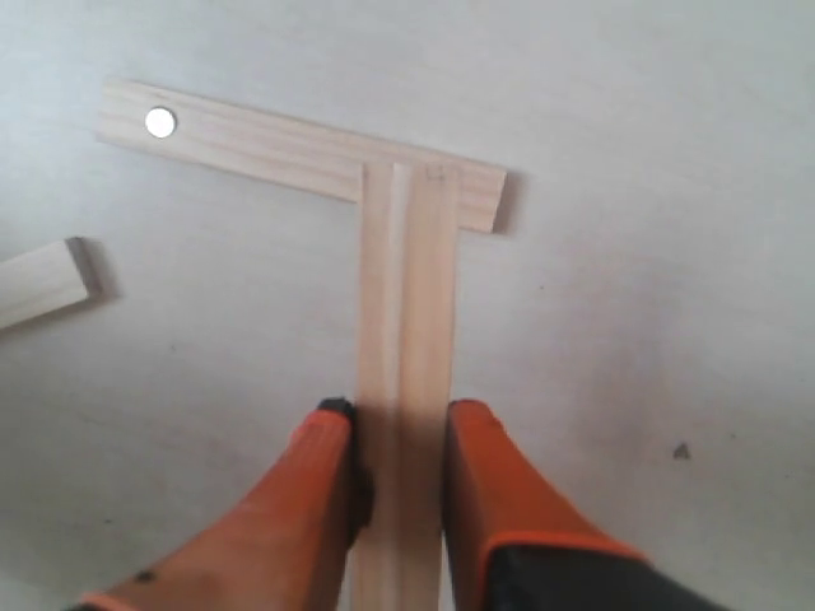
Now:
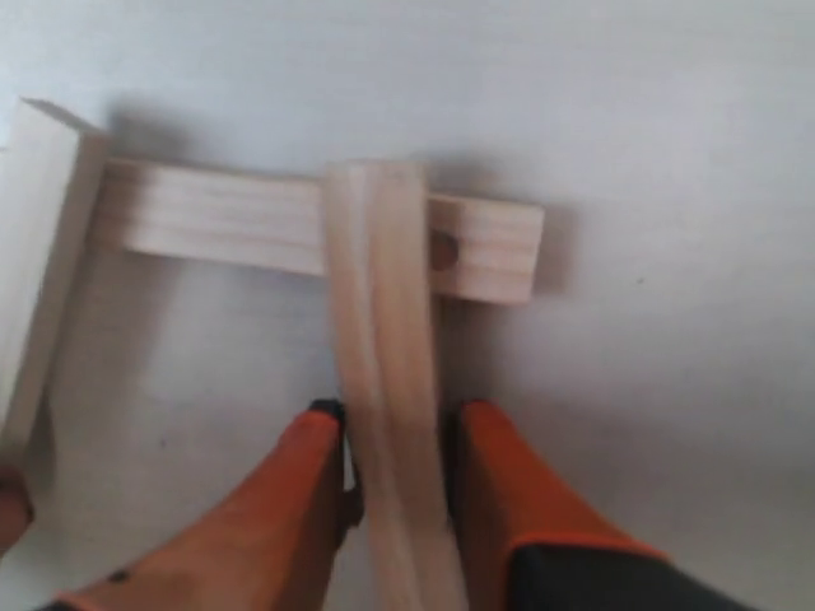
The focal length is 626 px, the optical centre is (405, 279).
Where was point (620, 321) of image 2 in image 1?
[527, 314]
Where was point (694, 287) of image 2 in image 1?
[578, 299]
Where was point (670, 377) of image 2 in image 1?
[552, 359]
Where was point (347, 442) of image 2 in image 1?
on the gripper
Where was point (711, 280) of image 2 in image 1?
[589, 297]
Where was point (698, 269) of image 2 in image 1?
[582, 288]
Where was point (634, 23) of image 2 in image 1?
[571, 120]
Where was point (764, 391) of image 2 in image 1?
[610, 379]
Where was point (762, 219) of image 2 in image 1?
[627, 263]
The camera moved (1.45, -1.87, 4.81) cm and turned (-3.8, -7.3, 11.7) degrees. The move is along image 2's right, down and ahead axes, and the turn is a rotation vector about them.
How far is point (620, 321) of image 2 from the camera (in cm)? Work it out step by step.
Same point in image 1: (527, 314)
Lens distortion: small
Without the rotation = (527, 314) rotated by (3.8, 7.3, -11.7) degrees = (612, 239)
Disparity in y = 239 - 321 = -82 px
Pixels from centre = 239 - 279 = -40 px
Depth = (focal length * move down - pixels from centre * move ahead) / disparity = (626 * (-1.87) - (-40) * 4.81) / (-82) = (-1170.62 - (-192.4)) / (-82) = -978.22 / (-82) = 11.9 cm
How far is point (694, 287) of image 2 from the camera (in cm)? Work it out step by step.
Same point in image 1: (578, 299)
Lens distortion: small
Without the rotation = (578, 299) rotated by (3.8, 7.3, -11.7) degrees = (664, 212)
Disparity in y = 212 - 287 = -75 px
Pixels from centre = 212 - 279 = -67 px
Depth = (focal length * move down - pixels from centre * move ahead) / disparity = (626 * (-1.87) - (-67) * 4.81) / (-75) = (-1170.62 - (-322.27)) / (-75) = -848.35 / (-75) = 11.3 cm
